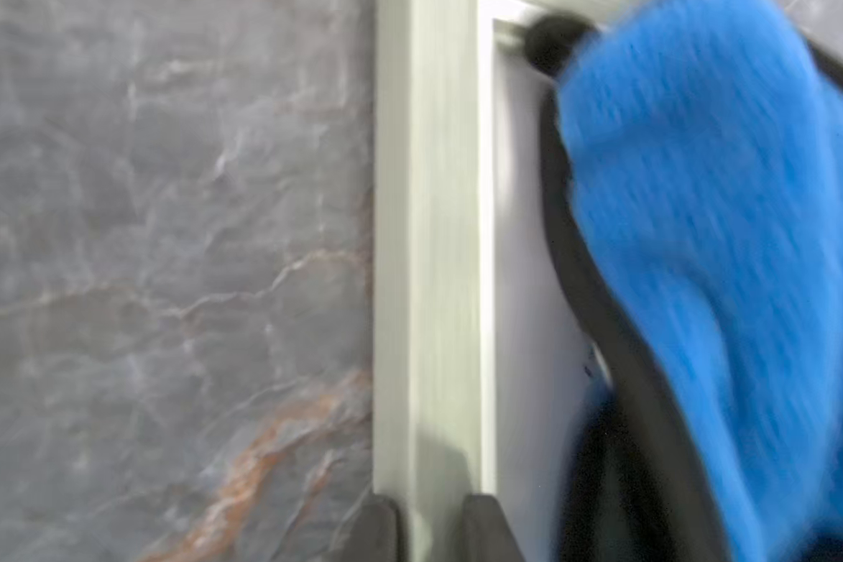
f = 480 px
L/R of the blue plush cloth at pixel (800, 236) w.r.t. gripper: Right.
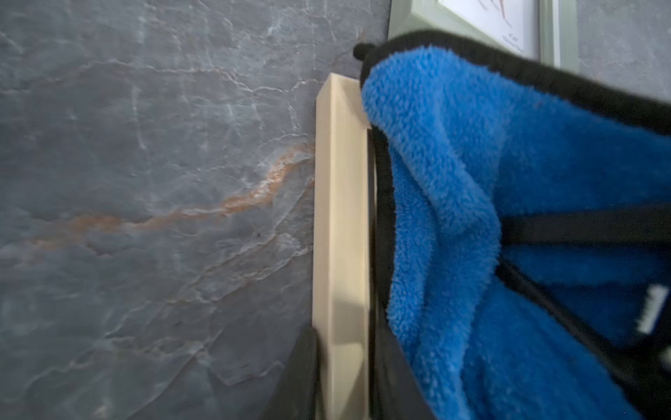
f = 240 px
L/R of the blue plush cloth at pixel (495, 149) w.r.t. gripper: Right.
